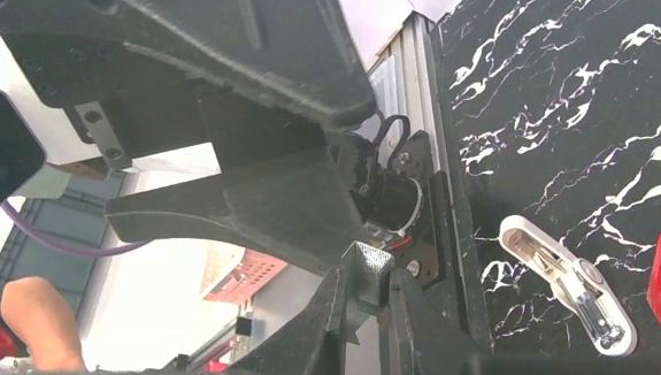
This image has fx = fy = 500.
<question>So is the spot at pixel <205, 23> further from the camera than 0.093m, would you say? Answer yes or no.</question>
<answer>yes</answer>
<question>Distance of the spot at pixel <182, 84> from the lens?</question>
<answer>Around 20.2cm.</answer>
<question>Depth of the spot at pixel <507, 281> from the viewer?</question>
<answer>The depth is 40.9cm.</answer>
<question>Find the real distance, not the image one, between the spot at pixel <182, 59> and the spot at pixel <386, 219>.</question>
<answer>Looks like 40.8cm.</answer>
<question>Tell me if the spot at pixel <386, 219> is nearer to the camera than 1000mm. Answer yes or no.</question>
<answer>yes</answer>
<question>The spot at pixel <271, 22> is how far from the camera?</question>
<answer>Its depth is about 13.6cm.</answer>
